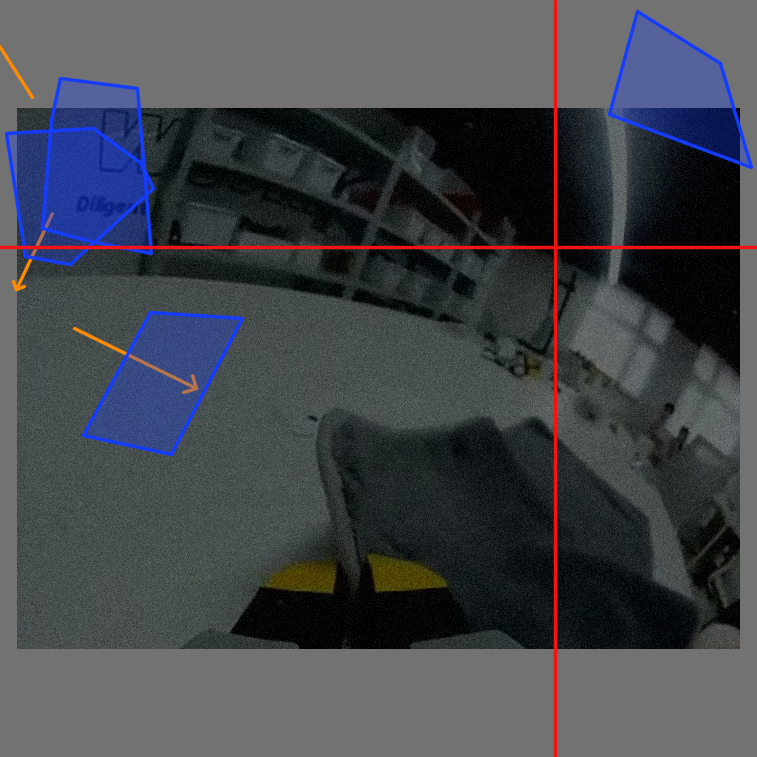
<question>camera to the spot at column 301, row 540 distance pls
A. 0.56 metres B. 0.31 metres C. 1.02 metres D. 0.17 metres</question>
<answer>D. 0.17 metres</answer>
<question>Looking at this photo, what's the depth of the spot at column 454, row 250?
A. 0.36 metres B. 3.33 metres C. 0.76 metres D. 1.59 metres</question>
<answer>B. 3.33 metres</answer>
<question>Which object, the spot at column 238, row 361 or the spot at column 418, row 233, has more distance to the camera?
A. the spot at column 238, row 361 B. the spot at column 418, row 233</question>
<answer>B. the spot at column 418, row 233</answer>
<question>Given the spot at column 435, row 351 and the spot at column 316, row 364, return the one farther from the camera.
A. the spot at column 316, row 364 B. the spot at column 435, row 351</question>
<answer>B. the spot at column 435, row 351</answer>
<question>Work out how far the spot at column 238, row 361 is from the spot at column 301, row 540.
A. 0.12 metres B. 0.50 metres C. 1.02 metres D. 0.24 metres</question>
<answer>D. 0.24 metres</answer>
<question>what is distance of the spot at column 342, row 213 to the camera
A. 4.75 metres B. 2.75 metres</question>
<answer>B. 2.75 metres</answer>
